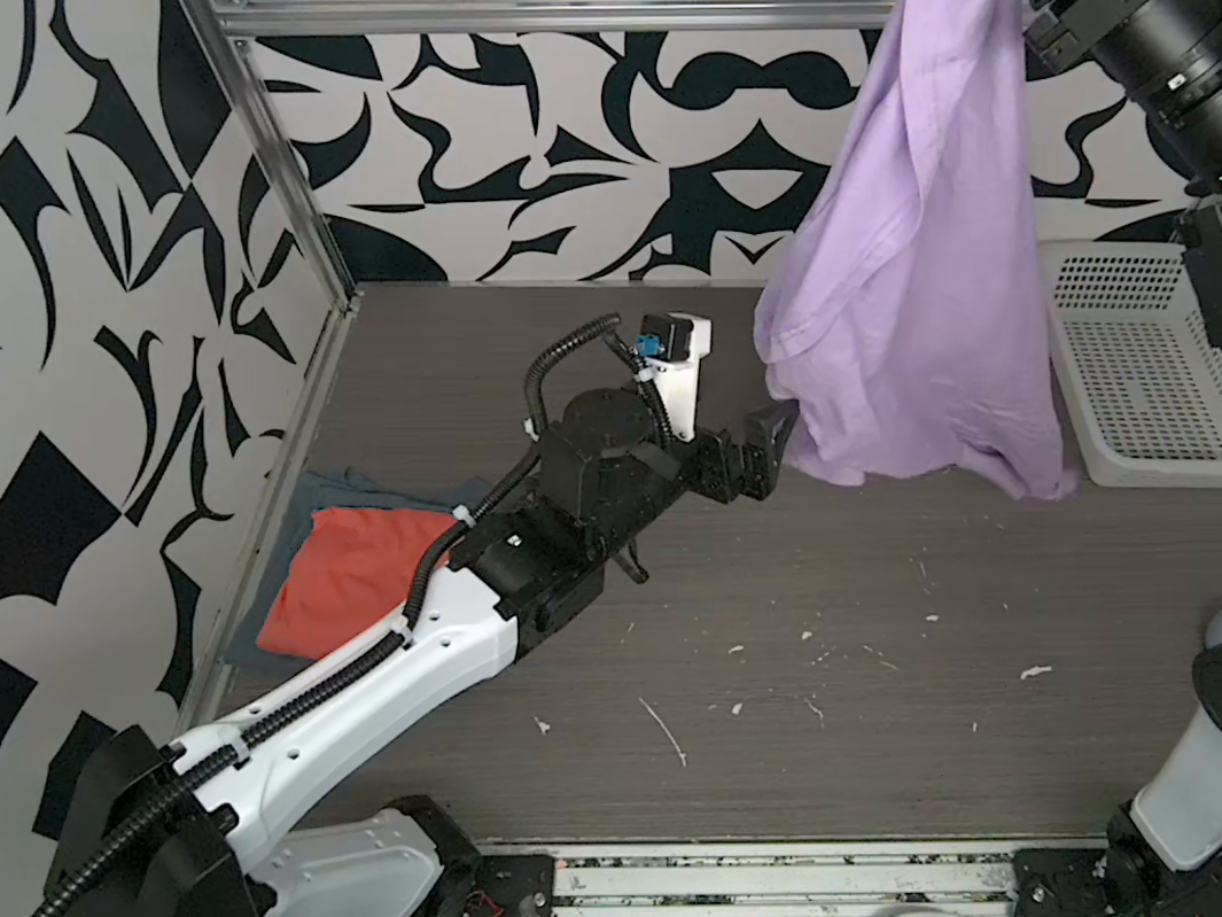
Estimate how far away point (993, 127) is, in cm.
53.7
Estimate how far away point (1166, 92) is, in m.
0.423
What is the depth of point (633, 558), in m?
0.677
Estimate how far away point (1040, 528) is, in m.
0.945
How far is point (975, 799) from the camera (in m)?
0.809
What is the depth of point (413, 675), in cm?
48.6
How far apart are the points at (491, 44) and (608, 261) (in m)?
0.350
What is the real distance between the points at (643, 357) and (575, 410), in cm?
7.4
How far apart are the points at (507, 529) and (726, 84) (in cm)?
67.0
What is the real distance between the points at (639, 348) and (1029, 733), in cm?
56.9
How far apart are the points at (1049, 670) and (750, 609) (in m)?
0.310
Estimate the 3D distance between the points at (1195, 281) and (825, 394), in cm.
28.3
